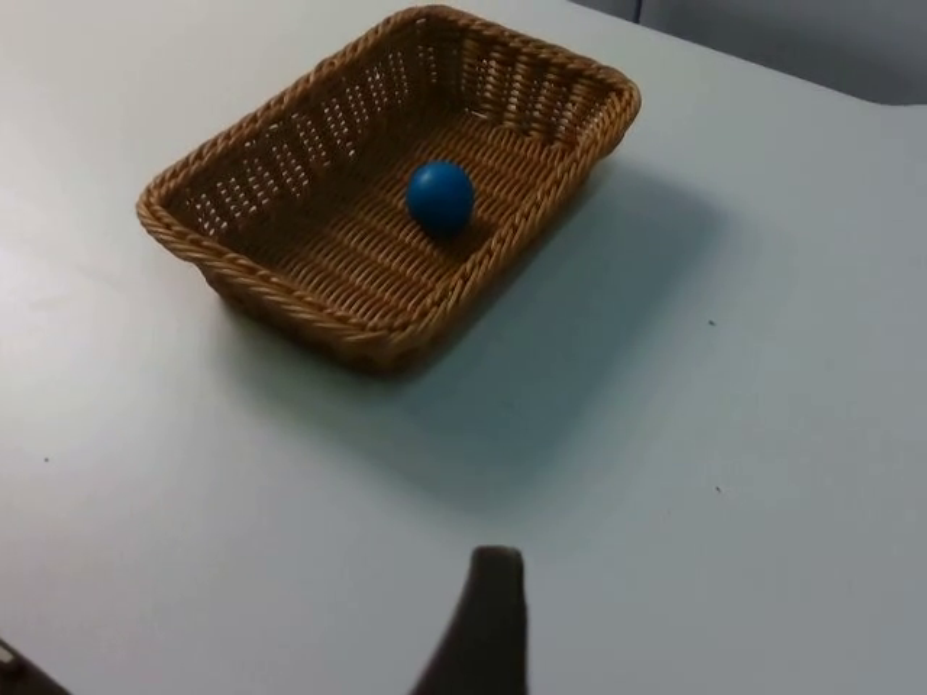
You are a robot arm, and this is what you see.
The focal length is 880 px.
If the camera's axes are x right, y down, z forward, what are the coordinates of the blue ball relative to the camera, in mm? (-14, -109, 541)
